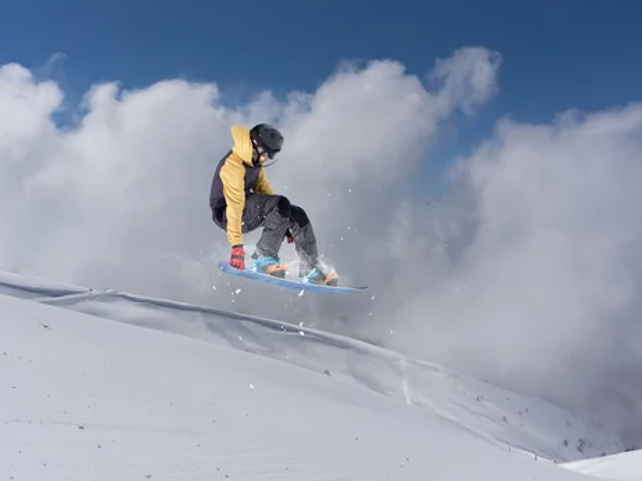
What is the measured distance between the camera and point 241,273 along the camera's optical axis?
8025 millimetres

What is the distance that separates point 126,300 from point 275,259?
6181 cm

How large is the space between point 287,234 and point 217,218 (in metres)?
1.21

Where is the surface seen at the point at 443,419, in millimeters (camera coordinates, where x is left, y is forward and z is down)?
(-5347, 22978, 7868)

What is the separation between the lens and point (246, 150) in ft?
22.9

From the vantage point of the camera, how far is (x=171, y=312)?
76.0 m

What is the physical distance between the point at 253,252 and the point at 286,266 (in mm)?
593

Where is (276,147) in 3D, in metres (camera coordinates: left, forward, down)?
(0.59, 6.89, -1.22)

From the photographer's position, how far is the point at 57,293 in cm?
5765

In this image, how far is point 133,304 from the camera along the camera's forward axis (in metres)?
67.3

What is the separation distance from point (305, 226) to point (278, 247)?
0.55m

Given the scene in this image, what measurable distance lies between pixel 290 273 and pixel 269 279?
19.6 inches

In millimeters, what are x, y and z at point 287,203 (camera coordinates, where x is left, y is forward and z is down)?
(519, 8034, -576)

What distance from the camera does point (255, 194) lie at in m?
8.03

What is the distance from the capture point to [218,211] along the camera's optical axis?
8101 millimetres

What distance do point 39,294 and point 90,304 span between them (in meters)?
5.78

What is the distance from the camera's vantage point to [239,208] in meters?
7.40

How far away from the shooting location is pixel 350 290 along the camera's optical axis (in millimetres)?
8871
